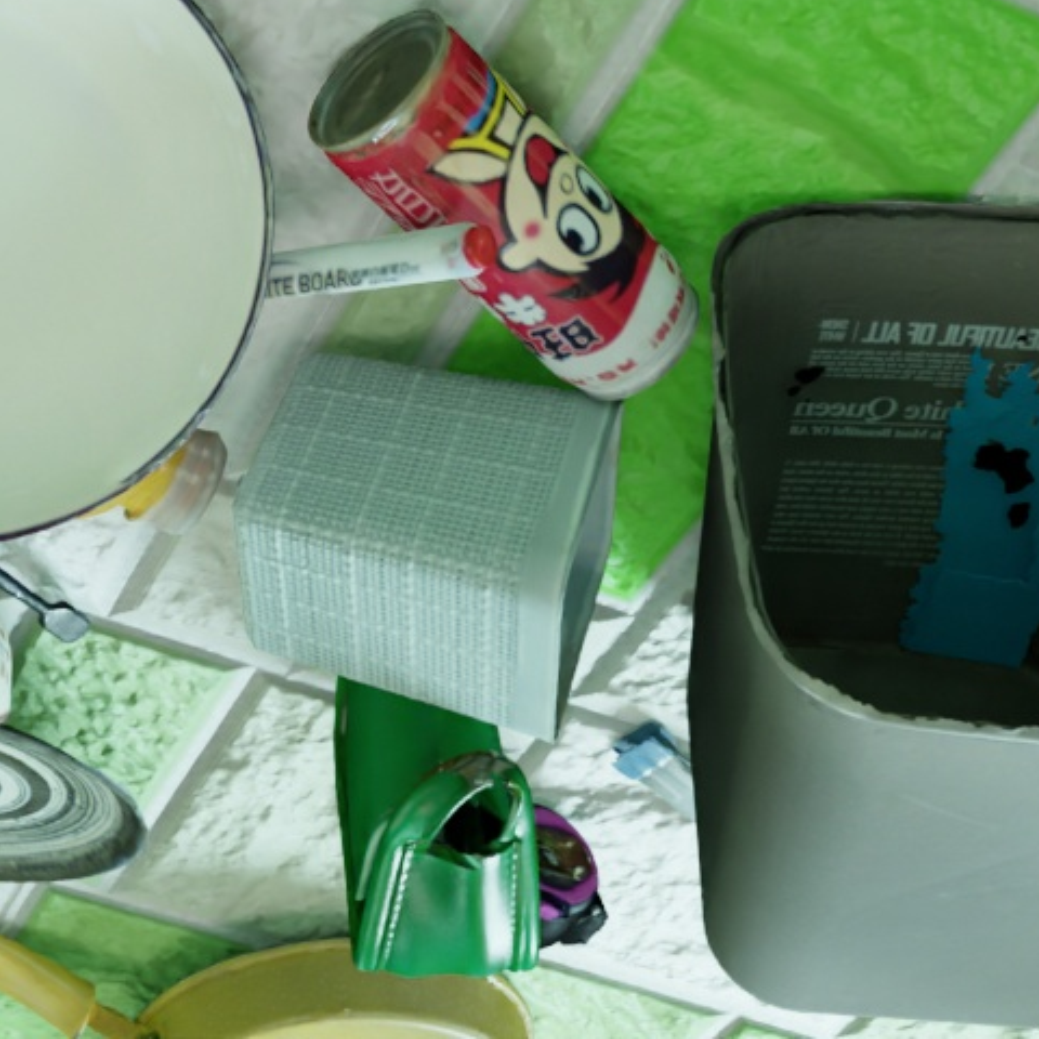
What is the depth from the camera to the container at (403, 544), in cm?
66.1
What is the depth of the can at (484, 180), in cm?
61.0
